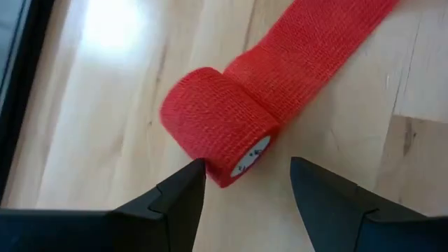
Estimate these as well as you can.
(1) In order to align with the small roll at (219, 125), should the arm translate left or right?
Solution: left
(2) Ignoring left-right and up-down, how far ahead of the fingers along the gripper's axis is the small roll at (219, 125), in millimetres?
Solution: 8mm
